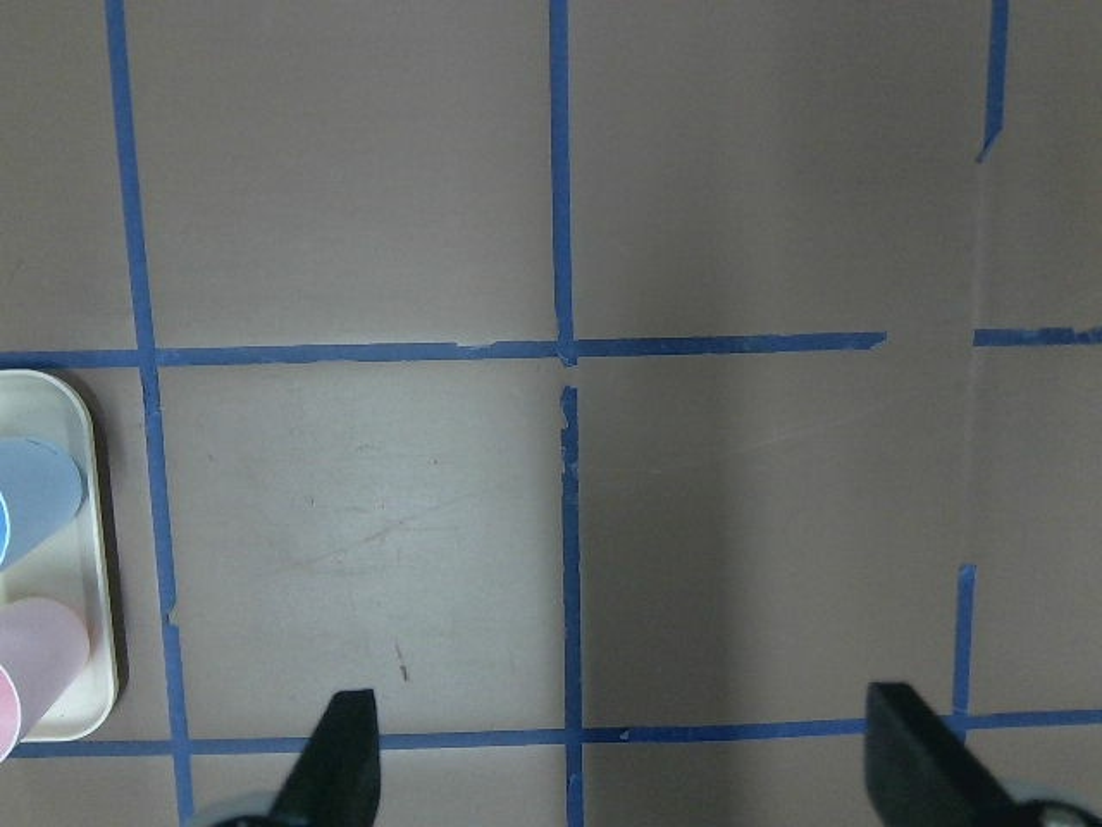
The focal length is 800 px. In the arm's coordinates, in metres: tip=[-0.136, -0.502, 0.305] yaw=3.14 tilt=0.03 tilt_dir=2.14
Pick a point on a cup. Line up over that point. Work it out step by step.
Cup: at (40, 474)
Spot straight below the gripper: (567, 444)
Gap right in the picture ~ -0.287 m
Gap up in the picture ~ -0.006 m
Picture right, in the arm's axes = (cos(yaw), sin(yaw)) = (cos(3.14), sin(3.14)) = (-1.000, 0.002)
Picture up, in the arm's axes = (-sin(yaw), cos(yaw)) = (-0.002, -1.000)
Move = gap right * picture right + gap up * picture up = -0.287 * (-1.000, 0.002) + (-0.006) * (-0.002, -1.000) = (0.287, 0.005) m
Target = tip + move = (-0.136, -0.502) + (0.287, 0.005) = (0.151, -0.497) m
Length of the move = sqrt(0.287**2 + 0.005**2) = 0.287 m
Lined up before the move (within 0.02 m)? 0.287 >= 0.02, so no
